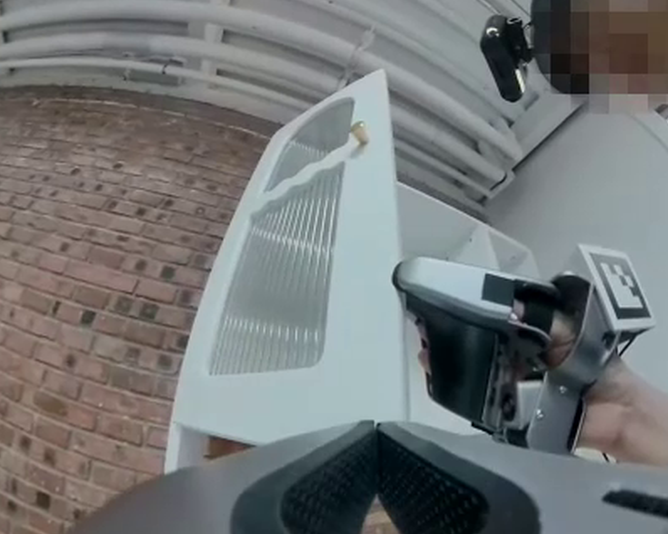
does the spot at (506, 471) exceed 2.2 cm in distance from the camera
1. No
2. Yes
2. Yes
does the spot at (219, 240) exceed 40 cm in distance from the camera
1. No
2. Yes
2. Yes
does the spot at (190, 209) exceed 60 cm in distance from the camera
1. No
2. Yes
2. Yes
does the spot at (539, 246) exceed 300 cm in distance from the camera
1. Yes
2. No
2. No
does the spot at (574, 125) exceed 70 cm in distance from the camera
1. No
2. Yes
2. Yes
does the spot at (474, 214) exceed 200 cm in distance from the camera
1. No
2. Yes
1. No
